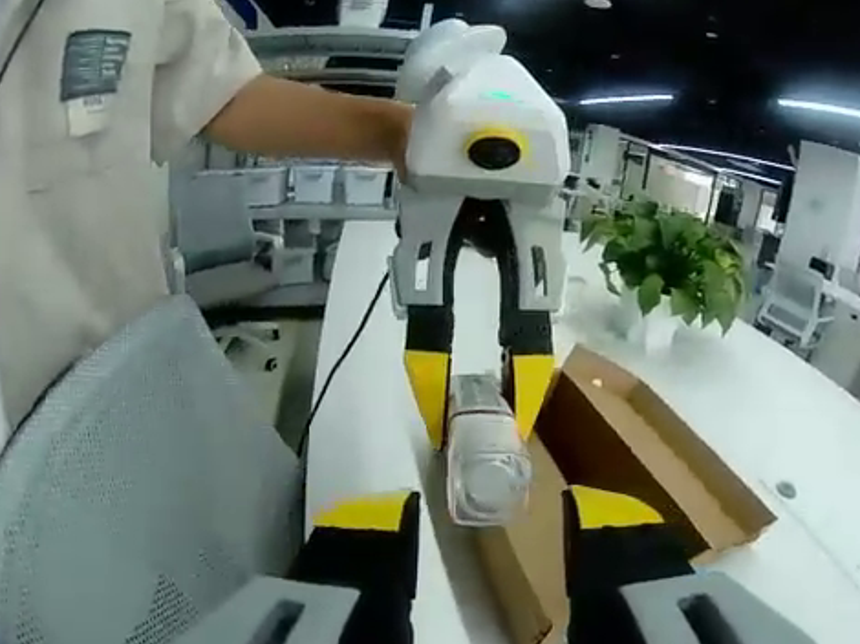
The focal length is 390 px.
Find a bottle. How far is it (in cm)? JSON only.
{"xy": [491, 471], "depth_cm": 11.4}
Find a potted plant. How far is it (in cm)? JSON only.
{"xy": [661, 251], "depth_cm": 65.6}
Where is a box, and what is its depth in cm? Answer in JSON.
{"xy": [608, 434], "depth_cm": 37.8}
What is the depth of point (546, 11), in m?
2.810
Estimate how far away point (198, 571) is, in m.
0.172
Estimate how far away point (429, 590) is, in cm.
27.2
